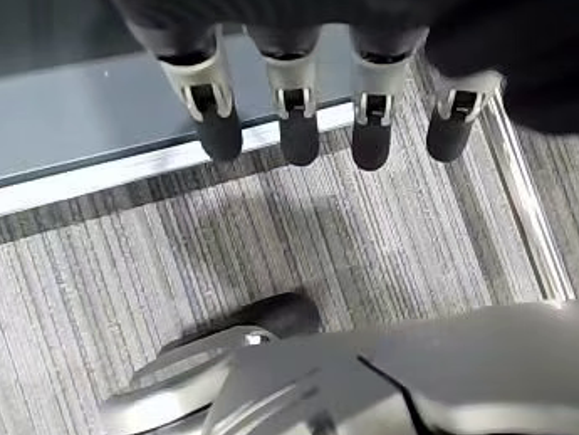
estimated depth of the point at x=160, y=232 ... 61.5 cm
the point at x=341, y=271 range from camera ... 64.2 cm
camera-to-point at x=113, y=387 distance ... 58.2 cm
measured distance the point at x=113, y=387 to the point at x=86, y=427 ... 4.6 cm
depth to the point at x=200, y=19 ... 10.4 cm
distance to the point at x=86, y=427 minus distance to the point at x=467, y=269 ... -9.8 cm
